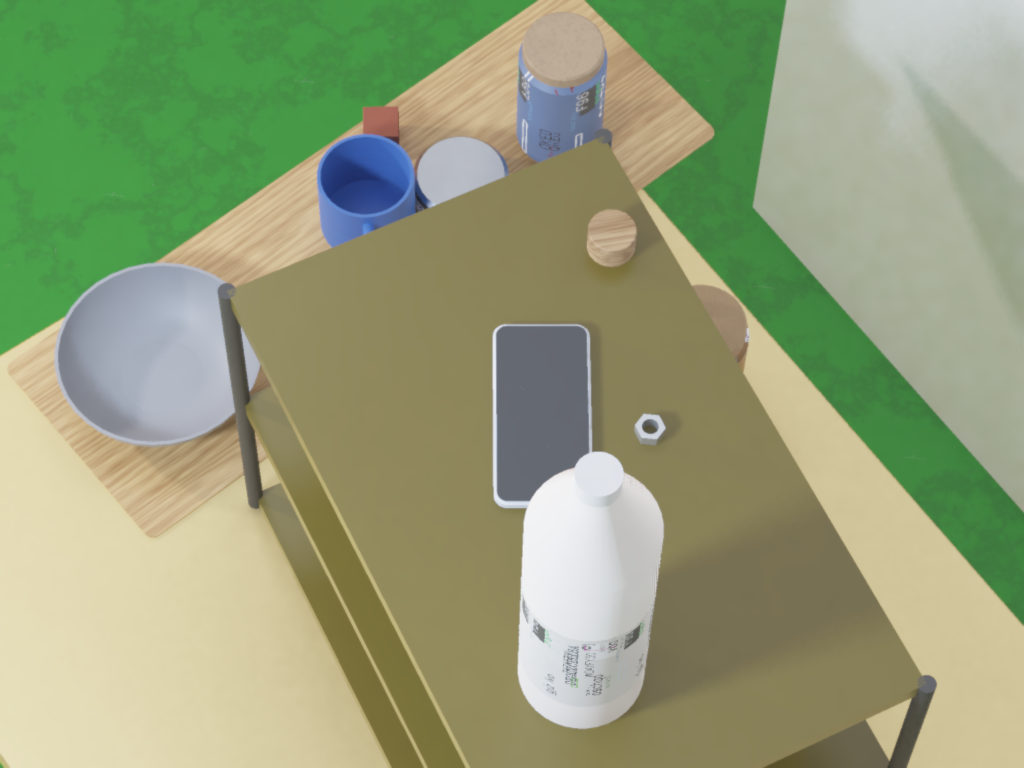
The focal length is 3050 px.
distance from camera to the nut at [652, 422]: 7.2 feet
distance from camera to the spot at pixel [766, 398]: 8.6 feet
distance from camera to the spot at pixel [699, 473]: 7.2 feet
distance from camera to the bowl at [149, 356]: 8.7 feet
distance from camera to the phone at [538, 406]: 7.2 feet
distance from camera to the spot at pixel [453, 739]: 6.9 feet
